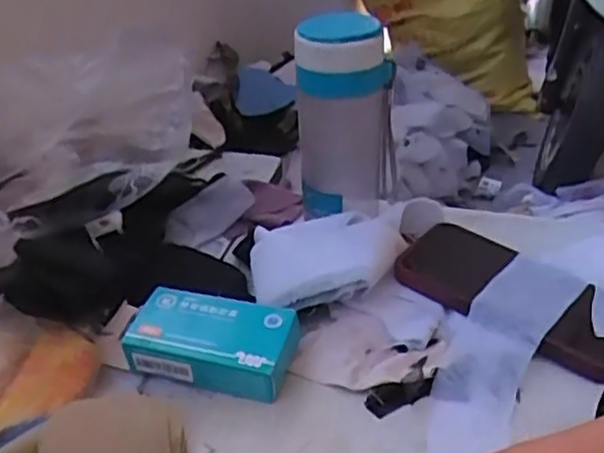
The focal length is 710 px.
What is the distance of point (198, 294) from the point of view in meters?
0.48

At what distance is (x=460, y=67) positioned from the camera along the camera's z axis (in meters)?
1.82

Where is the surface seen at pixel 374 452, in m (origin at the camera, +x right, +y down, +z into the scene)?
(0.043, 0.134, 0.422)

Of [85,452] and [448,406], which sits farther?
[448,406]

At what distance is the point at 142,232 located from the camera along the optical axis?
22.62 inches

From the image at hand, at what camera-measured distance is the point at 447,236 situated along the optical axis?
0.56 meters

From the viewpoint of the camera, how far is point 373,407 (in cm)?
43.8

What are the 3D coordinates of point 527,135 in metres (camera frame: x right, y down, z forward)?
(0.551, -0.223, 1.725)

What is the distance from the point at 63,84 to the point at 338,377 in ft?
0.98

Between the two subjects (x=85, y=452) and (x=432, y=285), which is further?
(x=432, y=285)

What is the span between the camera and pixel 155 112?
60.9 cm

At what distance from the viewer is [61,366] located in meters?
0.44

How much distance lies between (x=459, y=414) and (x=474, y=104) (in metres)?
1.26

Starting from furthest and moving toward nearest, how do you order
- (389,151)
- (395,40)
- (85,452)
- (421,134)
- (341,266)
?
(395,40)
(421,134)
(389,151)
(341,266)
(85,452)

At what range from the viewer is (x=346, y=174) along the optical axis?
0.57 m

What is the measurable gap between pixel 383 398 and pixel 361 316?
68mm

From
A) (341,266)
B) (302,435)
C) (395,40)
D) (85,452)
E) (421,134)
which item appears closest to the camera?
(85,452)

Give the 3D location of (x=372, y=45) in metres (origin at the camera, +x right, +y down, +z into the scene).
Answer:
(0.050, -0.127, 0.498)

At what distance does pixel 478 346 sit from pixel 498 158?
123.6 cm

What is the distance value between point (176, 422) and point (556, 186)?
3.651ft

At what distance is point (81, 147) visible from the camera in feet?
1.84

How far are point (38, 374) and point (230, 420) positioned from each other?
0.12 m

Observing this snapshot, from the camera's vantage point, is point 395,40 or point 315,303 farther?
point 395,40
